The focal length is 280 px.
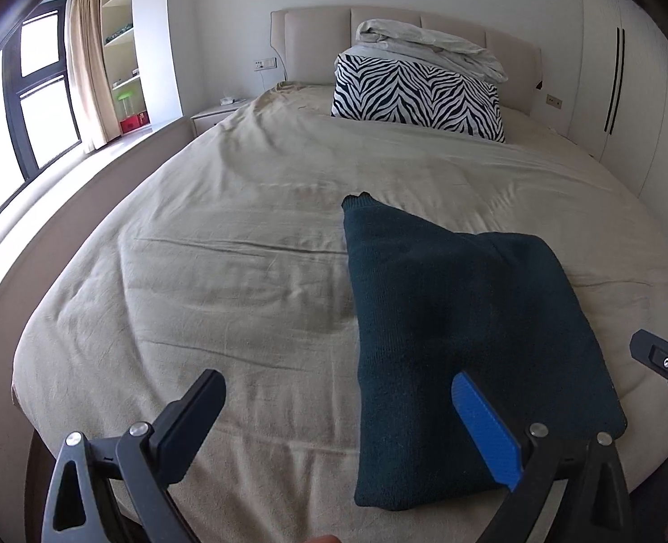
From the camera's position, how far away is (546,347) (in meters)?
0.16

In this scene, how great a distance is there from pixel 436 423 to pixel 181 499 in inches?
6.56

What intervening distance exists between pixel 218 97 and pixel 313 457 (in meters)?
2.37

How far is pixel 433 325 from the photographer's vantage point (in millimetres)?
173

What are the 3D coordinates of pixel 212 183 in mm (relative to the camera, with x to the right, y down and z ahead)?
(-196, -144, 400)

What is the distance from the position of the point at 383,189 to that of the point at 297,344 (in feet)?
0.85

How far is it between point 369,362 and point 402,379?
0.02 meters

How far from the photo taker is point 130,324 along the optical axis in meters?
0.21

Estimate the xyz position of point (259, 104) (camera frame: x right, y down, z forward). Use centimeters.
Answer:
(-29.6, -67.4, 93.3)

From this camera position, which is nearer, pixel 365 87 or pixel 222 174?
pixel 222 174

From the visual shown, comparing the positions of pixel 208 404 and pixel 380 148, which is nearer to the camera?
pixel 208 404

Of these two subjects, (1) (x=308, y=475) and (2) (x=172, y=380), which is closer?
(1) (x=308, y=475)

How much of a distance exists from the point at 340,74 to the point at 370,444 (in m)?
0.89

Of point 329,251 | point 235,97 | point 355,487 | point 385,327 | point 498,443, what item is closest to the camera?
point 498,443

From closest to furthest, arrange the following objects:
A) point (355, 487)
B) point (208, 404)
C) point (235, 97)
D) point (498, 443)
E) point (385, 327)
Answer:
point (498, 443) < point (208, 404) < point (355, 487) < point (385, 327) < point (235, 97)

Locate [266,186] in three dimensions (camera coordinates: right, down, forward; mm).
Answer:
(-96, -121, 372)

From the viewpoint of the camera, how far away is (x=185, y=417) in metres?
0.07

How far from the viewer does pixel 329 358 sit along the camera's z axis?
0.19 meters

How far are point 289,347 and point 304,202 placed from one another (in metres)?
0.20

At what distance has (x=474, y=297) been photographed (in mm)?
188

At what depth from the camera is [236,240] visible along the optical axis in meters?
0.28

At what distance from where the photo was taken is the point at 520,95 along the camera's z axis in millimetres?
1232

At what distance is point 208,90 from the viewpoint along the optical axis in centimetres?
167.5
